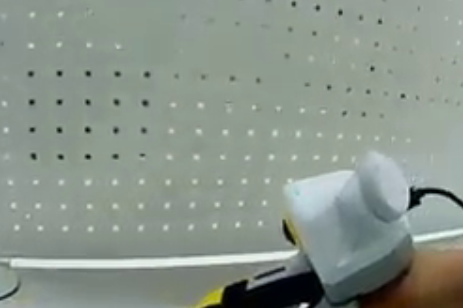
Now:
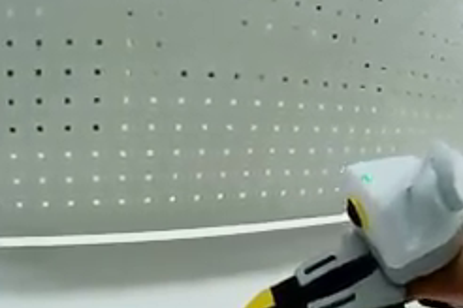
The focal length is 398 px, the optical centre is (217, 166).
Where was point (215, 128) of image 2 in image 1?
[257, 158]
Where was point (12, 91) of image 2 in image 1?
[60, 119]
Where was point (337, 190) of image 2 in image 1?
hidden
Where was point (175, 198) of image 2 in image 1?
[218, 225]
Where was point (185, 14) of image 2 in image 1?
[230, 48]
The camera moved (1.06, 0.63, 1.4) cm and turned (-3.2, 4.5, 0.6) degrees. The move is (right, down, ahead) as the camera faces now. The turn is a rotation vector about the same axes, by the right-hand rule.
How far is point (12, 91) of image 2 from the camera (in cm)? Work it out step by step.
In image 1: (60, 119)
Lens distortion: too large to triangulate
Depth by eye ~ 30.5 cm
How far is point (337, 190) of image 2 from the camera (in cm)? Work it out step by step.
In image 1: hidden, so can't triangulate
Depth by eye ~ 47.5 cm
